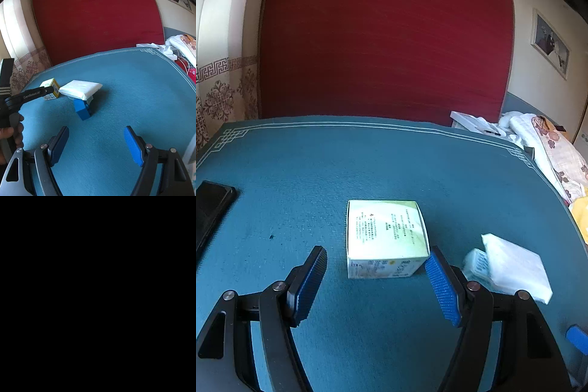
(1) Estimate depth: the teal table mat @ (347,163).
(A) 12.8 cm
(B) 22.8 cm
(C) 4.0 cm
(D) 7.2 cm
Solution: B
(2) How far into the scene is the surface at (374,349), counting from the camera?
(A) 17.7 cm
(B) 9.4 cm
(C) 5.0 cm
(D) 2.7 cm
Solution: B
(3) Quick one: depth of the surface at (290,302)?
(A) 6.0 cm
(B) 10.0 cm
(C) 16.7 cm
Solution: A
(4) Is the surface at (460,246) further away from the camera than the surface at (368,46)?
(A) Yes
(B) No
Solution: B
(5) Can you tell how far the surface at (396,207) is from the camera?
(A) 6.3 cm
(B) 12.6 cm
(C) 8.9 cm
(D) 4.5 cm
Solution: B
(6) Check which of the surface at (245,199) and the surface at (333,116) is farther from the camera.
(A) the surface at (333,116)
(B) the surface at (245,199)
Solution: A
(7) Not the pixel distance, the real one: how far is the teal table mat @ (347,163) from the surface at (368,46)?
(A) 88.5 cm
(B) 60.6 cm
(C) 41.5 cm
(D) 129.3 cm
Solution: A
